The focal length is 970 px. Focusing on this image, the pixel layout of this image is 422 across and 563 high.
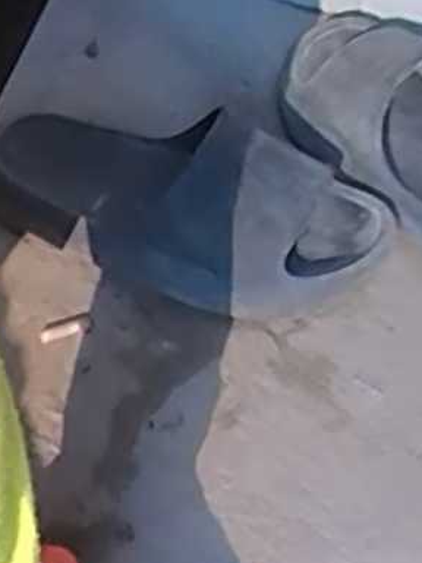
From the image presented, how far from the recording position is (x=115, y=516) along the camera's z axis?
1.582 feet

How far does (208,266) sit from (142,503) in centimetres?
14.0

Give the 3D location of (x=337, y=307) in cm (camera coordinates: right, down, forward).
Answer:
(7.1, 1.5, 54.9)

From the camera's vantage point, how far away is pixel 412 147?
62.9 centimetres

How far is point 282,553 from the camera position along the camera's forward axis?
1.551 feet

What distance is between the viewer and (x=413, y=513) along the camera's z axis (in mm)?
485

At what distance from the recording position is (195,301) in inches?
22.07

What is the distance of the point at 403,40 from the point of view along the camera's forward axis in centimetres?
64.9

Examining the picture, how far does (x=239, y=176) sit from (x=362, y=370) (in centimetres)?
12.6

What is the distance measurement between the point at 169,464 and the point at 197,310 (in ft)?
0.318

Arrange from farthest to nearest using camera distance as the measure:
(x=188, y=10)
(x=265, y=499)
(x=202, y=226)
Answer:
(x=188, y=10) → (x=202, y=226) → (x=265, y=499)

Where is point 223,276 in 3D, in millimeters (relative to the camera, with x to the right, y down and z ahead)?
(7, -3, 548)

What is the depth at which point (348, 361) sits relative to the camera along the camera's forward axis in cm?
54.3

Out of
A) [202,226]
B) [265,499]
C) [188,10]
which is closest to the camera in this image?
[265,499]

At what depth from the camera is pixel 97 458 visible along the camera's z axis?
505 mm

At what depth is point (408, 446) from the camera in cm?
51.1

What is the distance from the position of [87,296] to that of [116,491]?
0.132m

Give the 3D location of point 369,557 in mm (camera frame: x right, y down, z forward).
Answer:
(77, 134, 471)

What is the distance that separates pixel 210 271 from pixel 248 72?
0.720ft

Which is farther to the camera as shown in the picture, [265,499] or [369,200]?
[369,200]

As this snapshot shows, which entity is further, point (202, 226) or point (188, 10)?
point (188, 10)

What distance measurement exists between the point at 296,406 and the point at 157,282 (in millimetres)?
109
